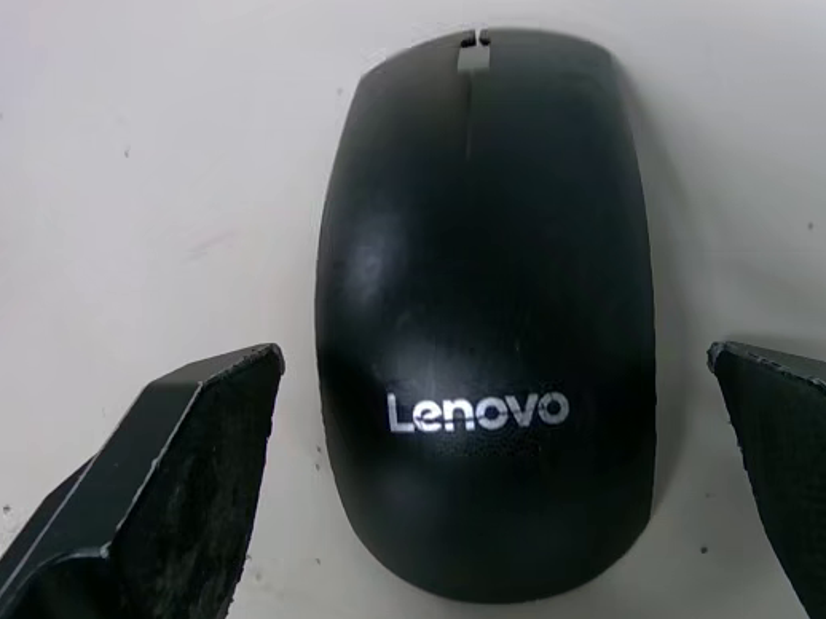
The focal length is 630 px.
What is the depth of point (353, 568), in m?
0.102
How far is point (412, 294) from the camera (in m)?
0.094
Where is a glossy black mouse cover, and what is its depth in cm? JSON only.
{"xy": [485, 284], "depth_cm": 9.2}
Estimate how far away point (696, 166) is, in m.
0.121
